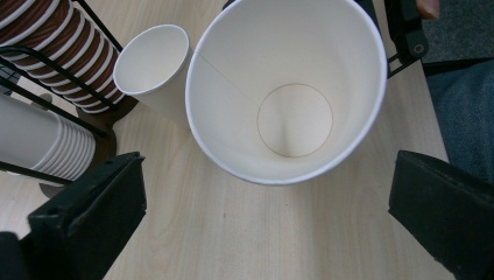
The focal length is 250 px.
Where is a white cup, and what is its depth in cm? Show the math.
Pixel: (152, 65)
Endpoints: (150, 107), (154, 26)
Apparent size = sqrt((154 - 150)^2 + (107 - 26)^2) = 81 px
Actual size ≈ 7.6 cm
Distance from the camera = focal length * actual size / apparent size = 250 * 7.6 / 81 = 23.5 cm
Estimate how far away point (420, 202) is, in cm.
7.7
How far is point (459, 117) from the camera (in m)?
0.27
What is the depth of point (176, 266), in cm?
22.8
